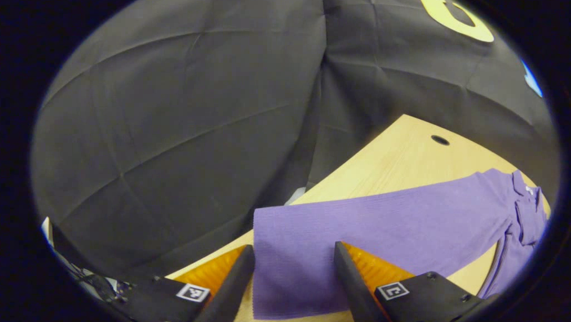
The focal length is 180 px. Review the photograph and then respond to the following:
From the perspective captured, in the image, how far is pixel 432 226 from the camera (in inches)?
5.57

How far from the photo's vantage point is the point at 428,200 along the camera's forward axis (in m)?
0.176

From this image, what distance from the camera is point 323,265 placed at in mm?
129

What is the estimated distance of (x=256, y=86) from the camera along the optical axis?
608 mm

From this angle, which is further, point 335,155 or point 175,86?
point 335,155

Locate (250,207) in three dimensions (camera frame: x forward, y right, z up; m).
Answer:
(0.800, -0.168, -0.247)

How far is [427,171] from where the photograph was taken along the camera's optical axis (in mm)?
232

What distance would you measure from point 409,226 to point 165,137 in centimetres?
61.0

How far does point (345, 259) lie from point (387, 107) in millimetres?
741

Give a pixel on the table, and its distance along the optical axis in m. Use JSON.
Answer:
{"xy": [404, 154], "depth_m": 0.282}

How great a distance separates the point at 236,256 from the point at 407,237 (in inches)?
6.70

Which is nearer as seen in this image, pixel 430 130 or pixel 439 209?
pixel 439 209

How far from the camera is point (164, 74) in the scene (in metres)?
0.371

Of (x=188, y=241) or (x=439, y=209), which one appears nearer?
(x=439, y=209)

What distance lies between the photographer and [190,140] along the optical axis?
1.679 feet

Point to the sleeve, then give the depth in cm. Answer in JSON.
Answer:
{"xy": [371, 231], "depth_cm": 15.5}

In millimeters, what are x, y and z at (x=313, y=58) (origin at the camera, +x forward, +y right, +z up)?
(735, 130, 582)

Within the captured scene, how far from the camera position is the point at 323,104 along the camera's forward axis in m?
0.872

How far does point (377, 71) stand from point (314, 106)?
0.387 meters
